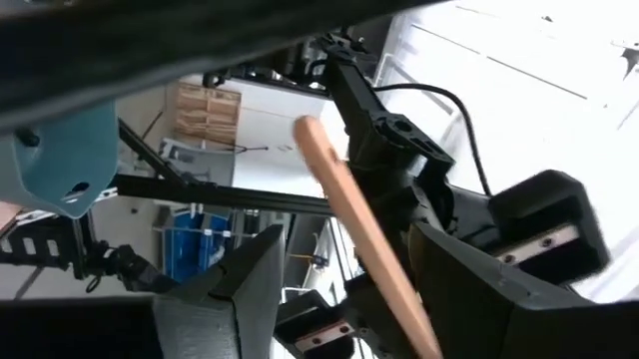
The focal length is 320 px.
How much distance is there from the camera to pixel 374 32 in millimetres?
4669

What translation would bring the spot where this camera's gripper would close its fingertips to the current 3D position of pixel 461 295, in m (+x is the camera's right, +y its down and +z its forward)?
(0.022, 0.007, -0.036)

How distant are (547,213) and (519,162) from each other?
107.73 inches

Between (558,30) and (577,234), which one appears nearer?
(577,234)

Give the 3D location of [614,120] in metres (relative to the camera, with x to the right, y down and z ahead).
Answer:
(1.336, -0.286, 1.460)

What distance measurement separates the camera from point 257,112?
500.3 cm

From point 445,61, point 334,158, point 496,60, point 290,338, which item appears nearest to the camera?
point 334,158

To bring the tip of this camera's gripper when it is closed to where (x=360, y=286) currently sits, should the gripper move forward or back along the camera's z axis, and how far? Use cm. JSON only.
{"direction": "forward", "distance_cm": 6.4}

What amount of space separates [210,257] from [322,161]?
5.439 m

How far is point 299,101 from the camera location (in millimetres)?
5020

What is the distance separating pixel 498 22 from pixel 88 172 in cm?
327.3

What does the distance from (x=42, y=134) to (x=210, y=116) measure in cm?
468.2

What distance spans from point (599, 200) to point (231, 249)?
474.1cm

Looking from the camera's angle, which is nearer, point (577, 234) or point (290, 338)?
point (577, 234)

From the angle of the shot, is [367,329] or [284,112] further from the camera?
[284,112]

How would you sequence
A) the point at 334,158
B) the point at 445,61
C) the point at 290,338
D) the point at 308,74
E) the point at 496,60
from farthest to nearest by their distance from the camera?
the point at 445,61 → the point at 496,60 → the point at 308,74 → the point at 290,338 → the point at 334,158

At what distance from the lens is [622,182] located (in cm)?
144.9

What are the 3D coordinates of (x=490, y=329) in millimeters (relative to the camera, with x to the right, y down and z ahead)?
(34, 30, 64)

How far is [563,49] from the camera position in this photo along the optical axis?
2.169m

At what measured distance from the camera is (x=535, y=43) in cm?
240.1

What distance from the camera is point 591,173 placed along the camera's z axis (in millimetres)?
1587

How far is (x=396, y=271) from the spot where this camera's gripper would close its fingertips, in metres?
0.029

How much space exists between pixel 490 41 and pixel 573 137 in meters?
1.609

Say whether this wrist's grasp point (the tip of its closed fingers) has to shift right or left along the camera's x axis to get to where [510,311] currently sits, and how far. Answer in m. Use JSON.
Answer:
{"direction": "right", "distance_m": 0.024}

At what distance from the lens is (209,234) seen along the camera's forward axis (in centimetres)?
495.3

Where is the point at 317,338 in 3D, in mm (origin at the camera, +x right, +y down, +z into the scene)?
(-3, 96, 199)

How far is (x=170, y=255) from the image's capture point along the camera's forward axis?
15.714 feet
